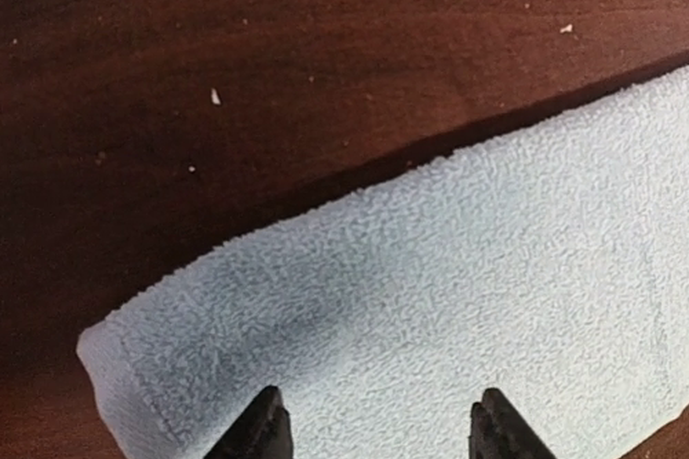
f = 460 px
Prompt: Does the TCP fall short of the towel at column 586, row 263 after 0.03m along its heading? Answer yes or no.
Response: yes

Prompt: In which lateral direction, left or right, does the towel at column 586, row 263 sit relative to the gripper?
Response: Hmm, right.

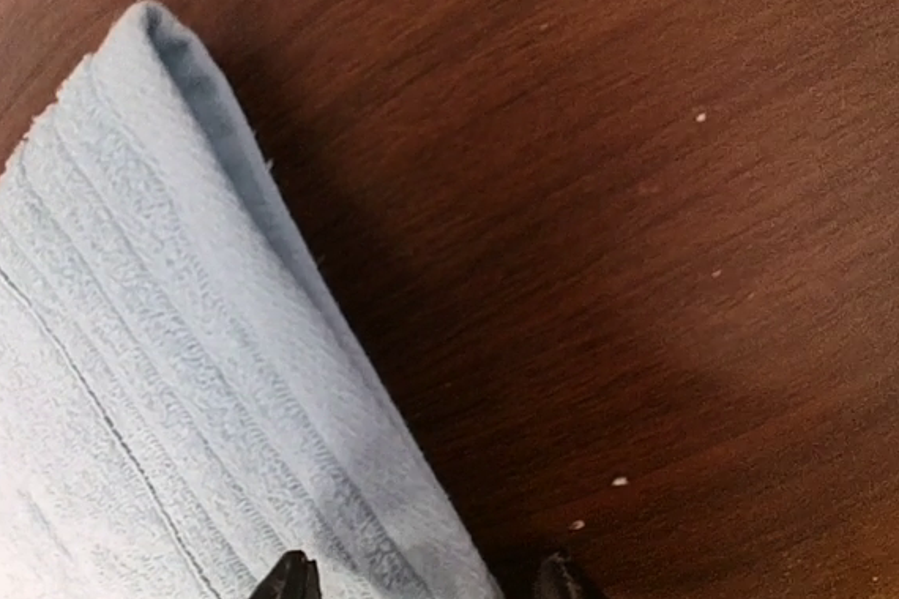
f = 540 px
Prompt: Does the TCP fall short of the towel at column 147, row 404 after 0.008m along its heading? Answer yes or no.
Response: yes

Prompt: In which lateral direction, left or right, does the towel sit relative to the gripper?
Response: Hmm, left.

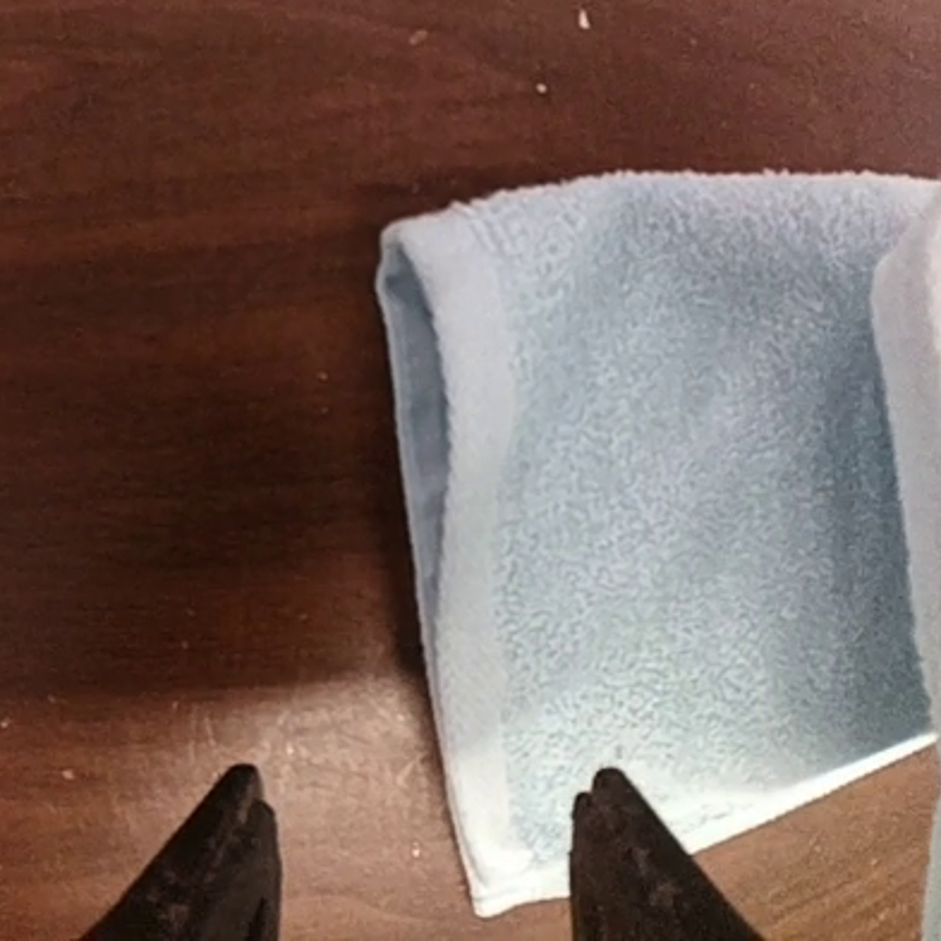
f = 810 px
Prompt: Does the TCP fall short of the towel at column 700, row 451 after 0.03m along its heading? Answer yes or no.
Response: yes

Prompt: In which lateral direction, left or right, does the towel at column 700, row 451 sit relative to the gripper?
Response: Hmm, right.

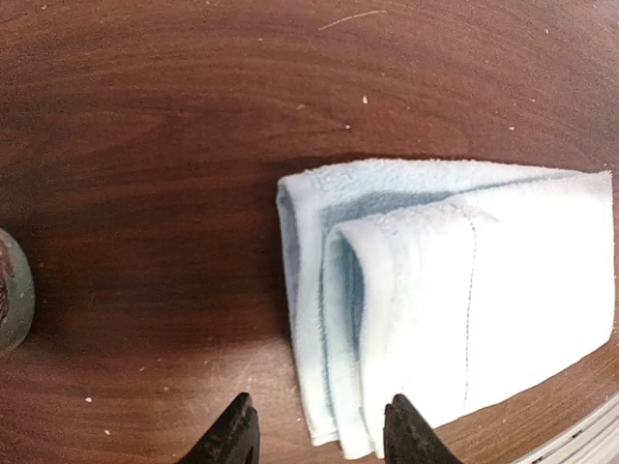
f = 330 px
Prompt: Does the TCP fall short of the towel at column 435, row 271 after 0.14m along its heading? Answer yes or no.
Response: no

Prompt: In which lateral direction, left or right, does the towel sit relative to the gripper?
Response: Hmm, right.

